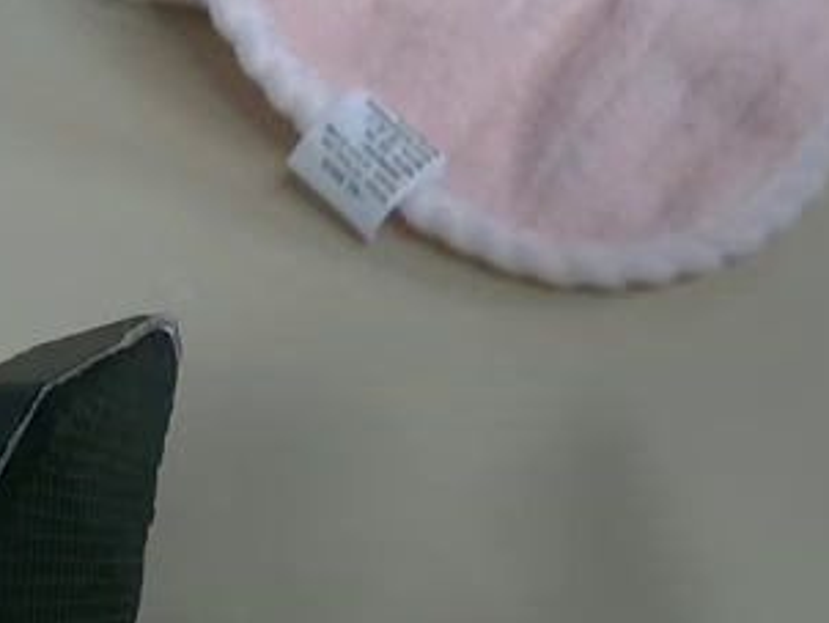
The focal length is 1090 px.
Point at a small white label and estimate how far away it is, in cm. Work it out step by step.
Position in the image: (360, 157)
Endpoints: (319, 121), (405, 199)
Size in pixels = sqrt((405 - 319)^2 + (199 - 121)^2) = 116 px
Actual size ≈ 2.3 cm
Depth = focal length * actual size / size in pixels = 1090 * 2.3 / 116 = 21.6 cm
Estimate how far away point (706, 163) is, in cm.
21.2
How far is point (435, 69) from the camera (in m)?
0.230
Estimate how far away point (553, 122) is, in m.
0.224
